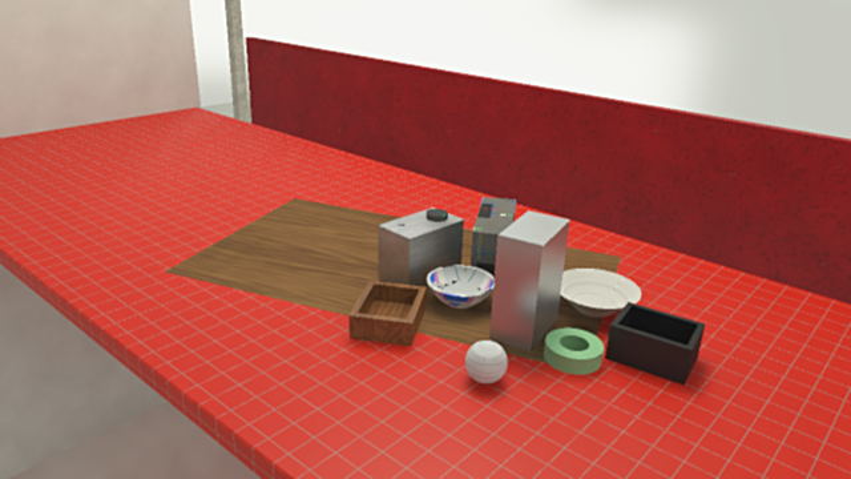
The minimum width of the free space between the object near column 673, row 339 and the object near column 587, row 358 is 0.5cm.
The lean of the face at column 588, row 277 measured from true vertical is 47°.
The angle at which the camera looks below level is 23°.
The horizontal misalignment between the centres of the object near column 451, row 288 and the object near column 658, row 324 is 23.5cm.
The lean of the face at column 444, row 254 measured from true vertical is 0°.
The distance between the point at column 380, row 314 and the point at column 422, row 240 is 11.3cm.
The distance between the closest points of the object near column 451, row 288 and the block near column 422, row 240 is 1.6cm.
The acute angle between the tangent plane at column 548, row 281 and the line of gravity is 0°.
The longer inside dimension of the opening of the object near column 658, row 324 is 7.2cm.
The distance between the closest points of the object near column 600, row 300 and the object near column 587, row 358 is 3.9cm.
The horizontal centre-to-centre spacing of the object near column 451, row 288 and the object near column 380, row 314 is 10.2cm.
